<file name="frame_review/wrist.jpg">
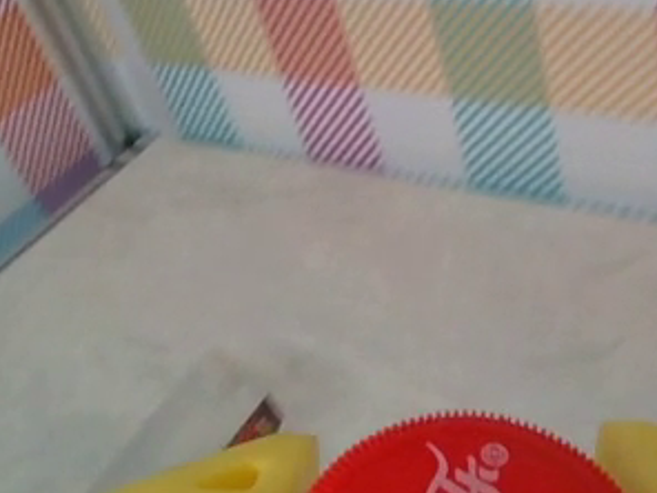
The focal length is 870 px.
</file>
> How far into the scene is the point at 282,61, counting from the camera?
77 cm
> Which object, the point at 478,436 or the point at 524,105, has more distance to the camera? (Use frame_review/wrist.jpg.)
the point at 524,105
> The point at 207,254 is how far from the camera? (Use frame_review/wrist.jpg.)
75 cm
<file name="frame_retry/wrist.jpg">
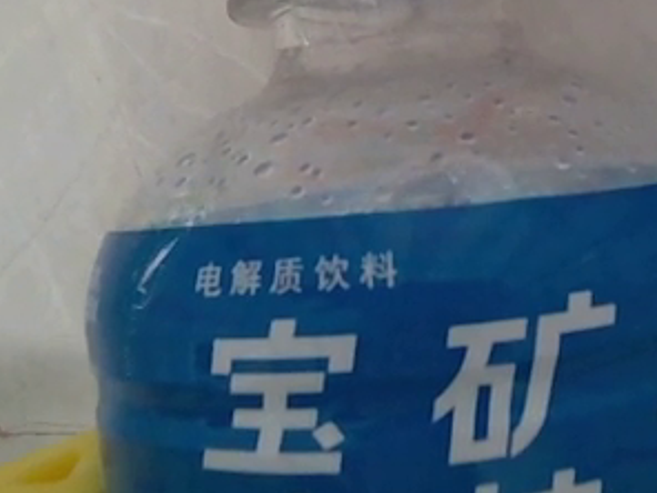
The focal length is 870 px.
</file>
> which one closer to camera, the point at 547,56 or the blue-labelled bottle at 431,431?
the blue-labelled bottle at 431,431
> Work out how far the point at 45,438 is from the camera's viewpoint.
14 cm
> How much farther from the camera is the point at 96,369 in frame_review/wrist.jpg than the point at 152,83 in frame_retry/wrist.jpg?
55 cm
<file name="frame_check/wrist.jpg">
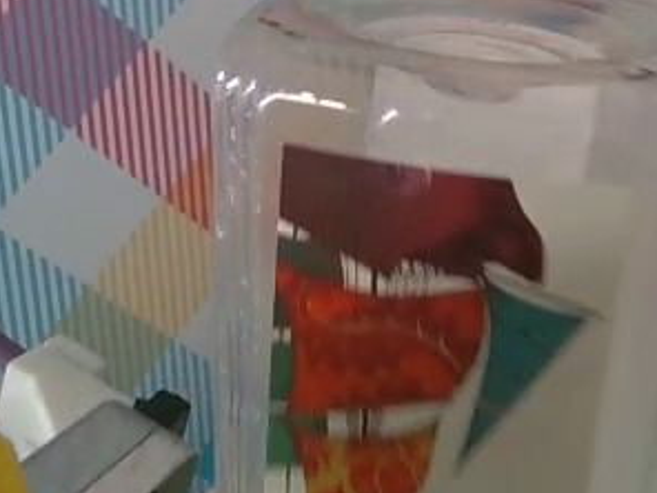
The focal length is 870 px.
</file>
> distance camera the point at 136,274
72 cm
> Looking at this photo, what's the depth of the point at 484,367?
10 cm
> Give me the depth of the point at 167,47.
67 cm
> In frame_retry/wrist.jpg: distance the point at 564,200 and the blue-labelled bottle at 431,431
2 cm
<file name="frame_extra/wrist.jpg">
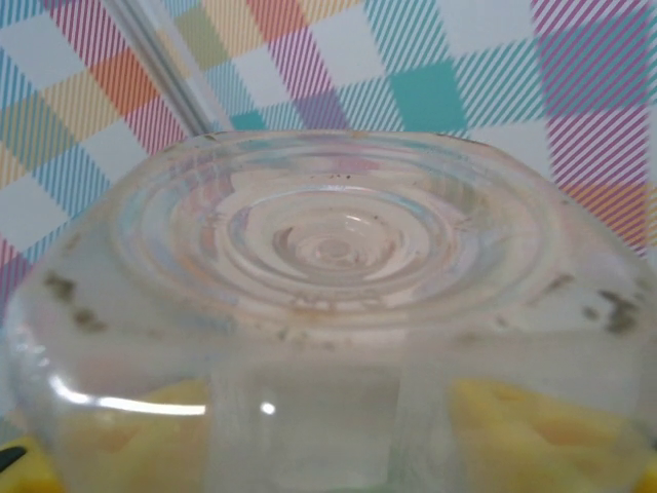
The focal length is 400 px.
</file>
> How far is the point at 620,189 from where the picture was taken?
44 cm
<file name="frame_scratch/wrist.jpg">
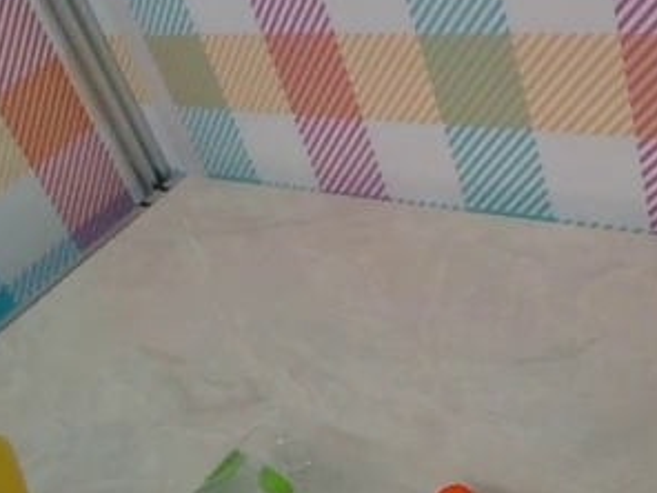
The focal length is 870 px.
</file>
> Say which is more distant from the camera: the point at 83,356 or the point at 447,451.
the point at 83,356
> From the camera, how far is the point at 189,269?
84 cm
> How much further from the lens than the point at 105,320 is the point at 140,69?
14 cm
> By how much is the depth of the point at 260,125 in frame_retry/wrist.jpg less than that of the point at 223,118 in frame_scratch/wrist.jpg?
85 cm
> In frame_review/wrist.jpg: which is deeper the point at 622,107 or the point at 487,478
the point at 622,107
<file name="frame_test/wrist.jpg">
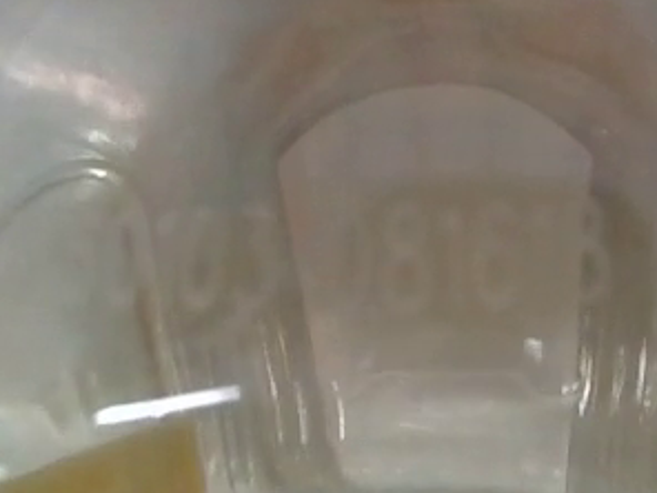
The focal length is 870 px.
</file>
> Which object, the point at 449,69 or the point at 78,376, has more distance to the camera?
the point at 78,376
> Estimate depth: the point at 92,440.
11 cm
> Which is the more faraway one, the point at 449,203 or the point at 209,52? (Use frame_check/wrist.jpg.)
the point at 209,52
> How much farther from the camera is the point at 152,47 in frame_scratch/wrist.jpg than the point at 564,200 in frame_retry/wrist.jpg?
86 cm
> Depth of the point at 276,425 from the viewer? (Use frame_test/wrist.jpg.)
10 cm
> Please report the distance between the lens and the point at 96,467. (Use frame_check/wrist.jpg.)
18 cm
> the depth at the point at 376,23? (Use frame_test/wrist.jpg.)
8 cm
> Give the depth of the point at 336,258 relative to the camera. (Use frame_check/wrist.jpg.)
10 cm
